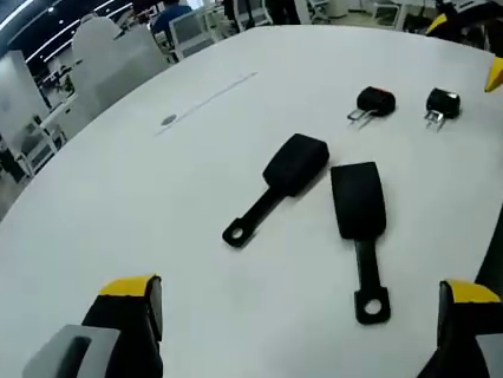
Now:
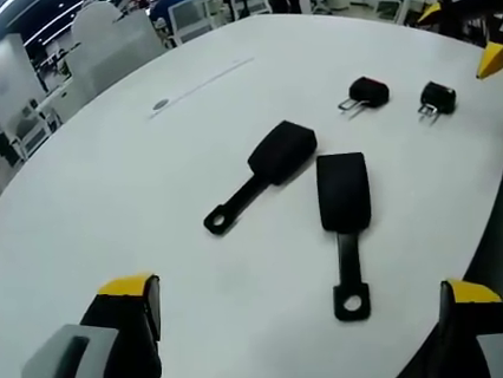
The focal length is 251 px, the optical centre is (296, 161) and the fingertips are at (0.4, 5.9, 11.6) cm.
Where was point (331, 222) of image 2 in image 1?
[348, 230]
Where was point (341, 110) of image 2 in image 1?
[350, 120]
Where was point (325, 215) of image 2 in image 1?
[342, 224]
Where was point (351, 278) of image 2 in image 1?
[370, 283]
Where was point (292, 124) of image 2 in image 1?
[304, 137]
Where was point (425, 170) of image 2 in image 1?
[435, 175]
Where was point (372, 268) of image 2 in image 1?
[389, 273]
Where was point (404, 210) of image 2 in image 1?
[416, 215]
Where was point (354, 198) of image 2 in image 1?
[370, 206]
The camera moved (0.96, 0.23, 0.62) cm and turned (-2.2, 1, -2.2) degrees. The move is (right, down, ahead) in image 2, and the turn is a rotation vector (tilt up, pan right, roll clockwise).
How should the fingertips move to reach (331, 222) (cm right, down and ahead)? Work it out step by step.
Same point in image 1: (348, 230)
Lens distortion: small
Corrected for the turn = (348, 230) rotated by (2.2, -1, 2.2) degrees = (340, 221)
Disparity in x = 340 - 331 = 9 px, too small to triangulate
Depth ≈ 20.7 cm
Right of the camera ≈ 2.9 cm
Down from the camera ≈ 5.2 cm
Offset = (right, down, depth) - fingertips = (2.9, 5.2, 20.7) - (0.4, 5.9, 11.6) = (2.5, -0.7, 9.1) cm
Between the fingers? no
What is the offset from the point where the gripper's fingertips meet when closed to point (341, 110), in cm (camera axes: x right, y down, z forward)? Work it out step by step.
Same point in image 1: (350, 120)
Lens distortion: small
Corrected for the turn = (350, 120) rotated by (2.2, -1, 2.2) degrees = (348, 112)
Disparity in x = 348 - 341 = 7 px, too small to triangulate
Depth ≈ 33.9 cm
Right of the camera ≈ 6.3 cm
Down from the camera ≈ -7.1 cm
Offset = (right, down, depth) - fingertips = (6.3, -7.1, 33.9) - (0.4, 5.9, 11.6) = (5.9, -13.0, 22.3) cm
Between the fingers? no
